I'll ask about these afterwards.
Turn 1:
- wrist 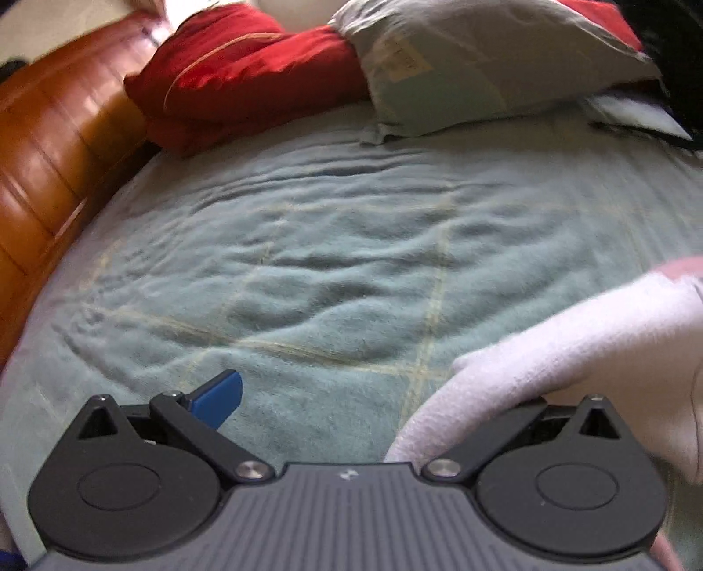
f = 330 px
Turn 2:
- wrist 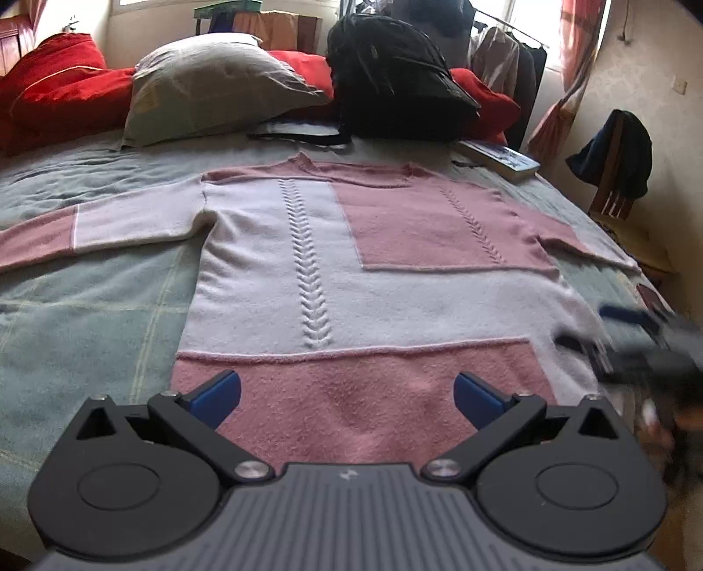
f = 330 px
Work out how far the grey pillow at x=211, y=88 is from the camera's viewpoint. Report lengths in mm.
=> 537 mm
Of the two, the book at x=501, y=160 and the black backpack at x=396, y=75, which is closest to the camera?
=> The black backpack
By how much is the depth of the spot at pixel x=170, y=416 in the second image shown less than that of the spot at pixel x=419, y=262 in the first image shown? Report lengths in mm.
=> 152 mm
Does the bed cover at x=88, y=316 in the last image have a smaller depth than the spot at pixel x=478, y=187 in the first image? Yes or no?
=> Yes
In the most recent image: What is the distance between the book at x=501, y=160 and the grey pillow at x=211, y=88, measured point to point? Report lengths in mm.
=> 704 mm
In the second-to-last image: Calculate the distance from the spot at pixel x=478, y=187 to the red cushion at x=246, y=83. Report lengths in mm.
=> 467 mm
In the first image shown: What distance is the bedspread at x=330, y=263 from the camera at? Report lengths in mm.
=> 254 mm
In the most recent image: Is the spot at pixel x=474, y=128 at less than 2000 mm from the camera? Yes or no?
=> Yes
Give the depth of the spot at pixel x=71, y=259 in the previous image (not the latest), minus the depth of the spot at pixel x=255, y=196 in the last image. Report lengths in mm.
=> 160 mm
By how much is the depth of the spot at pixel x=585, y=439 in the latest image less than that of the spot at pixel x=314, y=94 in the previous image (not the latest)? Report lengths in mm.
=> 430 mm
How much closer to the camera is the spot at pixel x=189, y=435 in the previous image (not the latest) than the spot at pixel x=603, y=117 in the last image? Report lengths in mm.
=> 1159 mm
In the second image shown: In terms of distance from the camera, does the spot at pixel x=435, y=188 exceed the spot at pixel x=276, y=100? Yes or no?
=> No
